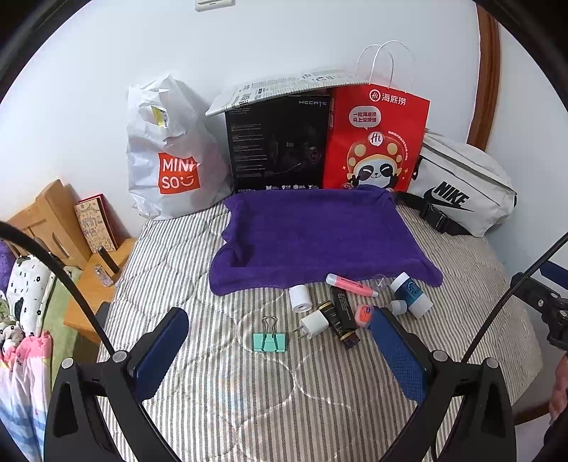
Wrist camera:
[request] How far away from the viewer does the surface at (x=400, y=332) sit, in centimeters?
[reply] 8 cm
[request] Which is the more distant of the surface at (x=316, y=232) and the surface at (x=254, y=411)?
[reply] The surface at (x=316, y=232)
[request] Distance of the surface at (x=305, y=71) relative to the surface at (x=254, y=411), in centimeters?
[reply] 63 cm
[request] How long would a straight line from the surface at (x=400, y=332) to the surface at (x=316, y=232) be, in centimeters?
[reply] 34 cm
